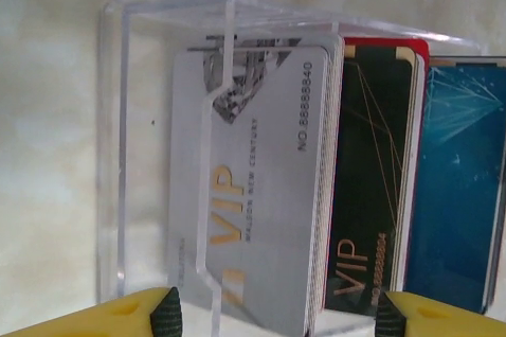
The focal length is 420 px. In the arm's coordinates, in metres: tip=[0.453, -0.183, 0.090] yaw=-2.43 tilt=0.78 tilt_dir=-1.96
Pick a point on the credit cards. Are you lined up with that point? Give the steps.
Credit cards: pixel (261, 197)
Where the gripper would land, going straight down: (143, 234)
Offset right in the image ≈ 0.021 m
Offset up in the image ≈ 0.017 m
Image right, in the arm's axes = (cos(yaw), sin(yaw)) = (cos(-2.43), sin(-2.43)) = (-0.757, -0.653)
Image up, in the arm's axes = (-sin(yaw), cos(yaw)) = (0.653, -0.757)
Move = offset right × image right + offset up × image up = 0.021 × (-0.757, -0.653) + 0.017 × (0.653, -0.757) = (-0.005, -0.027) m
Target = tip + move = (0.453, -0.183) + (-0.005, -0.027) = (0.448, -0.210) m
Distance to move = √((-0.005)² + (-0.027)²) = 0.027 m
Lined up (within 0.02 m)? 0.027 ≥ 0.02, so no
